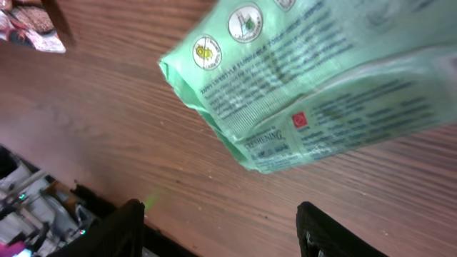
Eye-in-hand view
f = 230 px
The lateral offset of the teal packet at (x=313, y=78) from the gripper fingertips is 3.2 cm to the right.
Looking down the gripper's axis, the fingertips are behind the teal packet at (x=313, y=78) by 1.2 cm.
